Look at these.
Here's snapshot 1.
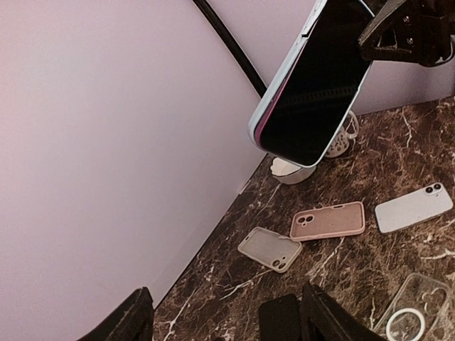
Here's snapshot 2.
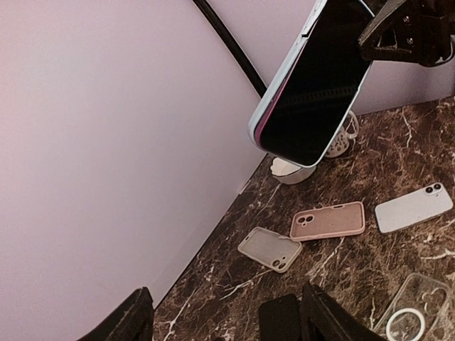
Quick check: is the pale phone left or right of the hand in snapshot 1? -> right
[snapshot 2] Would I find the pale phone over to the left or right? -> right
